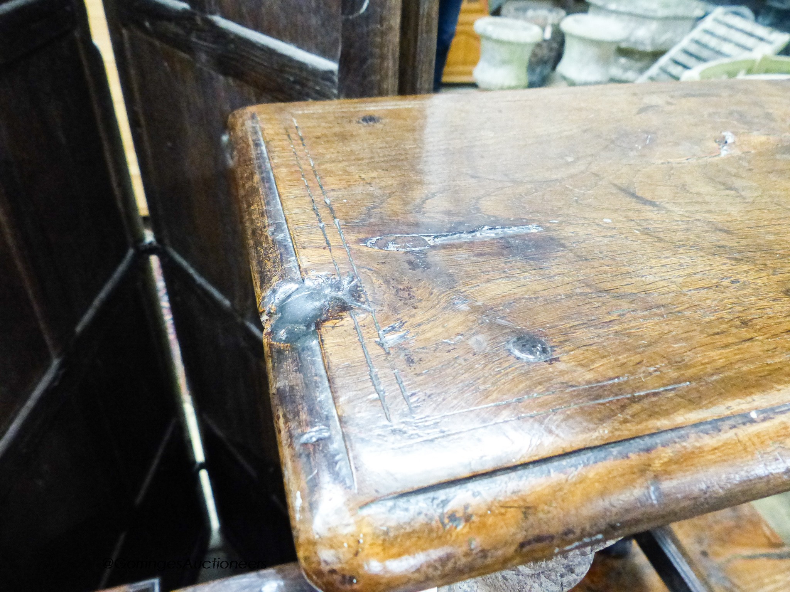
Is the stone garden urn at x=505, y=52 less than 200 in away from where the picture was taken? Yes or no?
Yes.
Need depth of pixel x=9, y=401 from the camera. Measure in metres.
Depth: 1.921 m.
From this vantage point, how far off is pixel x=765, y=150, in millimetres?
That's 1369 mm.
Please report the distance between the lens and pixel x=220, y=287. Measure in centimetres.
Around 255.6 cm.
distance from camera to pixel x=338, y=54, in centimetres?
Estimated at 174.5 cm.
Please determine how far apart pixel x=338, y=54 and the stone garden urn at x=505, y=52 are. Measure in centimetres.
Straight line: 192.6 cm.
